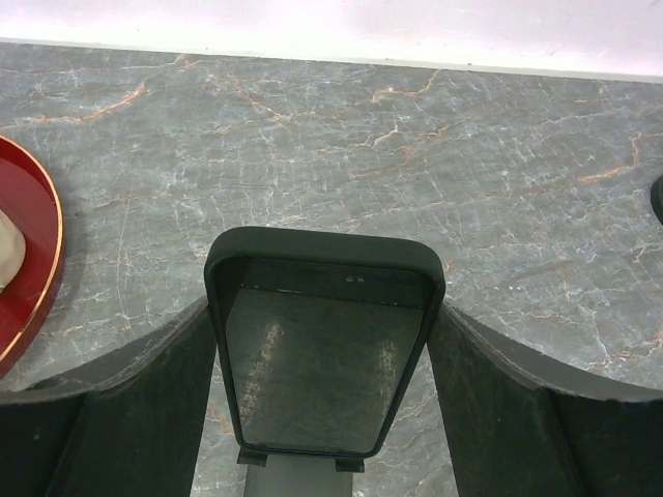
Q1. Guess how far the point at (x=640, y=315) is from the lens. (in mm) Just the number.
A1. 350

Q2. Estimate how far from the lens the point at (x=155, y=290) is. (in mm) Just the number.
A2. 327

Q3. If I drew a straight line from the point at (x=640, y=315) to the phone at (x=312, y=362), how long would it be? (in mm) Just the number.
A3. 337

Q4. Say the depth of the phone at (x=312, y=362). (in mm) Just the number.
A4. 160

Q5. Let me check the distance from the point at (x=189, y=21) to the point at (x=520, y=268). (in mm) Just the number.
A5. 454

Q6. Figure out whether the point at (x=531, y=442) or the point at (x=123, y=213) is nearer the camera.
A6. point at (x=531, y=442)

Q7. Which has the lower depth value, the point at (x=189, y=21) or the point at (x=520, y=268)?
A7. point at (x=520, y=268)

